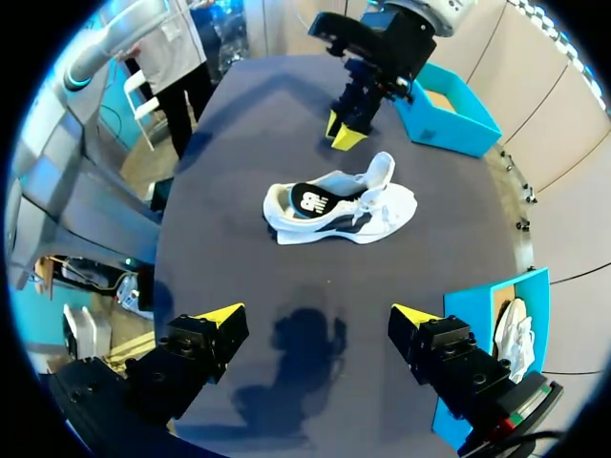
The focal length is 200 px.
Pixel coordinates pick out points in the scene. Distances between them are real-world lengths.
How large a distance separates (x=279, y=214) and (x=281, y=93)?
494mm

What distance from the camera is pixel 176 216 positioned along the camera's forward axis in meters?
0.389

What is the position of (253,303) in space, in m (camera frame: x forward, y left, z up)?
(0.343, 0.121, -0.128)

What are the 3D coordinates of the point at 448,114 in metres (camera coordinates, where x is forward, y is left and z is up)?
(0.355, -0.321, 0.300)

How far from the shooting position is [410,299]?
356 mm

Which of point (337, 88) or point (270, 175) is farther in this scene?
point (337, 88)

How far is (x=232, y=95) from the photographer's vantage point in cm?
52.7

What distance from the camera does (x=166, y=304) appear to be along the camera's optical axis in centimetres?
32.7

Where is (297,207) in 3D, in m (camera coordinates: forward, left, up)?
(0.302, 0.032, 0.041)

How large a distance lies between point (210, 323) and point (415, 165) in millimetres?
530

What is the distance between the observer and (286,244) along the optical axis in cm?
38.0

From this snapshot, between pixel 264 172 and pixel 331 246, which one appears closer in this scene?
pixel 331 246

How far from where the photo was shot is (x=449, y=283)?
0.366 metres

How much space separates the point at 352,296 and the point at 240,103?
2.103 feet

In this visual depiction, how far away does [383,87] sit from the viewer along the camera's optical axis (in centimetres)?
15.0

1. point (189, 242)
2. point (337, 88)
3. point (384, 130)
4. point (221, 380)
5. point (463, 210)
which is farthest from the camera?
point (337, 88)

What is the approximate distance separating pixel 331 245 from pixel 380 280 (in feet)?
0.379

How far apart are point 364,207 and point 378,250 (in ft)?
0.361

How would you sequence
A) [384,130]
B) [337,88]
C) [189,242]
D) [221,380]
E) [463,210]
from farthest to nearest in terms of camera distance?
[337,88] > [384,130] > [463,210] > [189,242] > [221,380]

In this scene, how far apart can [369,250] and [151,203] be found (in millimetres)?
1148

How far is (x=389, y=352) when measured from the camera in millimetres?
323

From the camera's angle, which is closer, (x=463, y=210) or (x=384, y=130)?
(x=463, y=210)

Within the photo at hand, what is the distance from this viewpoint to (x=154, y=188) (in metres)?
0.858
